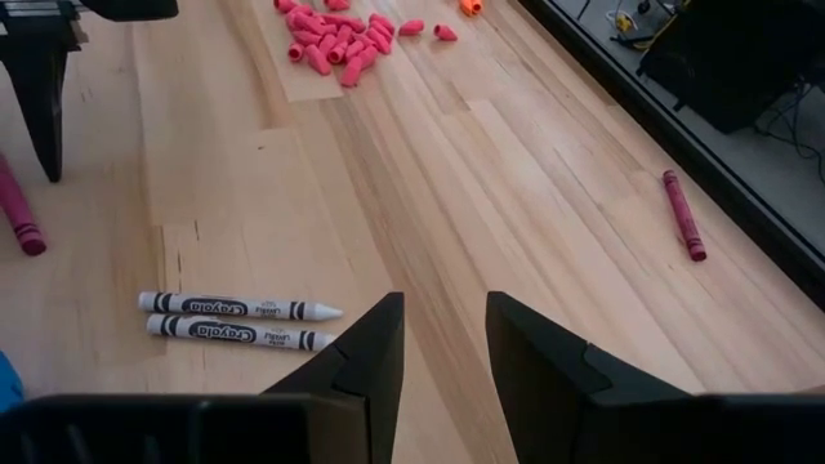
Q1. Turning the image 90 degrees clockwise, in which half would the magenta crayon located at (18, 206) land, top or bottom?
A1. top

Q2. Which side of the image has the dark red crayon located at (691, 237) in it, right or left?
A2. right

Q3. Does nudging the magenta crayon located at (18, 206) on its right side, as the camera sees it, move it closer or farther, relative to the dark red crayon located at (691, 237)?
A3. farther

